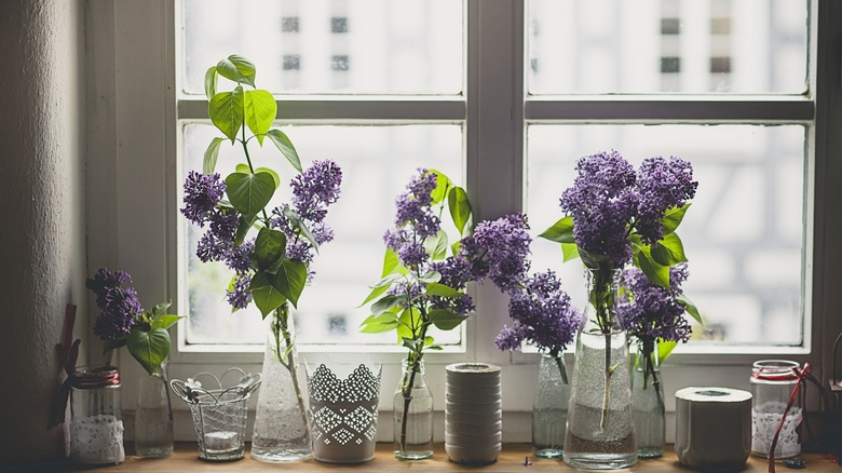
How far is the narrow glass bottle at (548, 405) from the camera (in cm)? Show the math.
Opposite edges: (555, 356), (545, 458)
Physical span ≈ 19.4 cm
Span in pixels = √((555 − 545)² + (458 − 356)²) = 102 px
Focal length ≈ 920 px
Depth = focal length × physical span ÷ span in pixels = 920 × 19.4 ÷ 102 = 175.0 cm
